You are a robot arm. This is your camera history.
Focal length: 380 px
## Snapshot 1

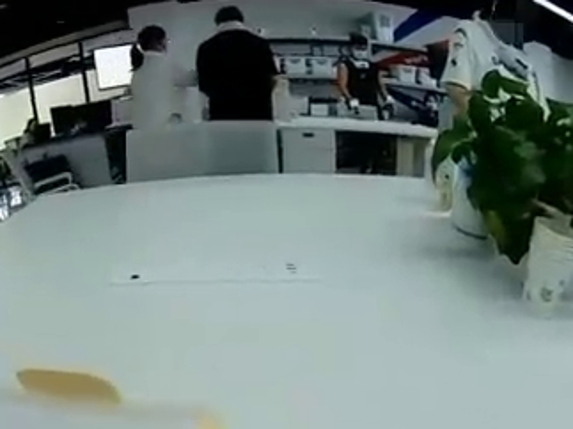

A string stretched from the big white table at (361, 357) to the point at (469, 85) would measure 44.8 inches.
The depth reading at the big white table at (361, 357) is 13.0 inches.
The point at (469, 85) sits 44.1 inches from the camera.
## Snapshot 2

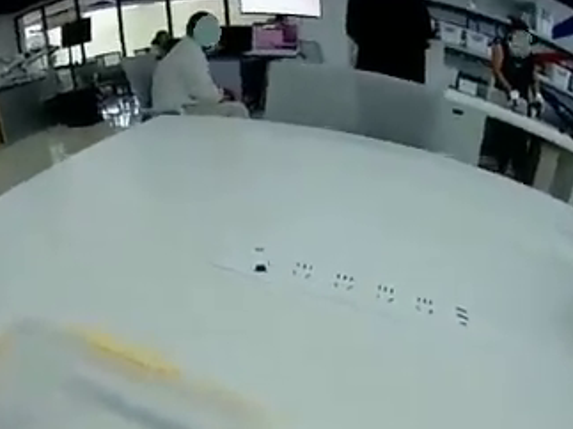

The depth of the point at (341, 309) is 12.8 inches.
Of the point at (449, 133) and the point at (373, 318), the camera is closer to the point at (373, 318).
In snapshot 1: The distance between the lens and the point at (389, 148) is 121.9 inches.
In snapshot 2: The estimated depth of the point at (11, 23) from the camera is 156.5 inches.
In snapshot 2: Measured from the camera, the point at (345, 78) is 33.4 inches away.
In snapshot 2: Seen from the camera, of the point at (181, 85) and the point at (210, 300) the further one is the point at (181, 85).
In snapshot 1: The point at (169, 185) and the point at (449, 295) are 30.2 inches apart.
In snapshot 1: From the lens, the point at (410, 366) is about 12.5 inches away.
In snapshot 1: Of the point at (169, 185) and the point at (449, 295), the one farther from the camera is the point at (169, 185).
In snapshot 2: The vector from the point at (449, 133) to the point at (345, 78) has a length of 62.4 inches.
